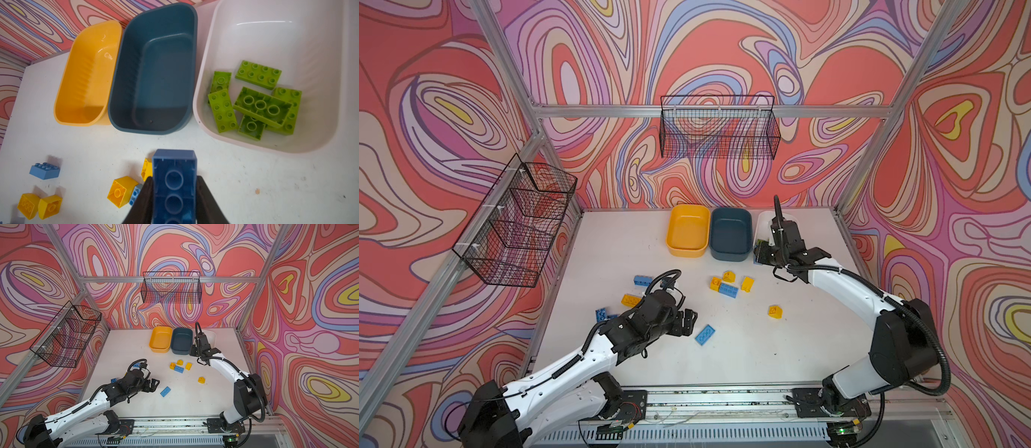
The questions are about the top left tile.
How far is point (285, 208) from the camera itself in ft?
0.63

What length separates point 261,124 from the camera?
202 millimetres

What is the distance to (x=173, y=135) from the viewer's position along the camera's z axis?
25.8 cm

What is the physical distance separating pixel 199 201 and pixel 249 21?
31.3 cm

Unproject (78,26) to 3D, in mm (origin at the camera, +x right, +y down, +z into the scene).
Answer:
(-332, -261, 392)

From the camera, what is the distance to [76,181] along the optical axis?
29.6 centimetres

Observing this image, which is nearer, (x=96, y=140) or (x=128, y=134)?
(x=128, y=134)

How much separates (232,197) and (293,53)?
0.825 ft

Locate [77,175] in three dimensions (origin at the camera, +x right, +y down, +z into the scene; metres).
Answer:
(-0.255, 0.149, 0.299)

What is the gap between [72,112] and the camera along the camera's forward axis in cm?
31.0

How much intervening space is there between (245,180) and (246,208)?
3.6 centimetres

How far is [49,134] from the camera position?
362 millimetres

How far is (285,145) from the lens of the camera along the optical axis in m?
0.20

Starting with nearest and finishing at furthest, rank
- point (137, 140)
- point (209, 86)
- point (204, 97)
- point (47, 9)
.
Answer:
point (204, 97)
point (209, 86)
point (137, 140)
point (47, 9)

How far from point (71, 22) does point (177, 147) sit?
0.49 meters

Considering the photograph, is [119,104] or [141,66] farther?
[141,66]

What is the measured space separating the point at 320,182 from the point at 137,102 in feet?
1.09

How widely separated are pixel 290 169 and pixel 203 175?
0.13 meters

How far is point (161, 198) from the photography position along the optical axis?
8.4 cm

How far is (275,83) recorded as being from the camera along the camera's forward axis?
221mm

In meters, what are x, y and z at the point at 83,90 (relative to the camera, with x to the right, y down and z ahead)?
(-0.272, -0.056, 0.342)

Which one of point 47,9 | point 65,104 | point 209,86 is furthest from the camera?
point 47,9

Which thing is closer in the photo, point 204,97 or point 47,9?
point 204,97
